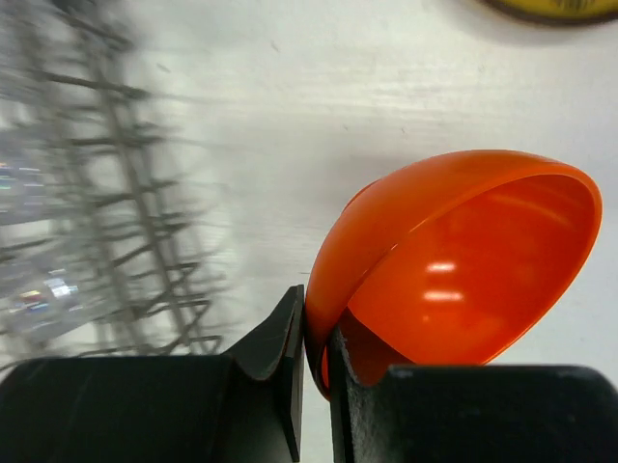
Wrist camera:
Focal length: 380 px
In this image, which is closer: the point at <564, 281> or the point at <246, 16>?
point at <564, 281>
how far away is the point at <126, 77> from the camera in this shot
(in millimeters) Number only.
252
depth of the point at <10, 146>
(in millimeters) Number only.
194
Camera distance of the point at <64, 107> (millimeters)? Number only.
257
Between the point at <462, 358> and the point at <410, 20>, what's closest to the camera?
point at <462, 358>
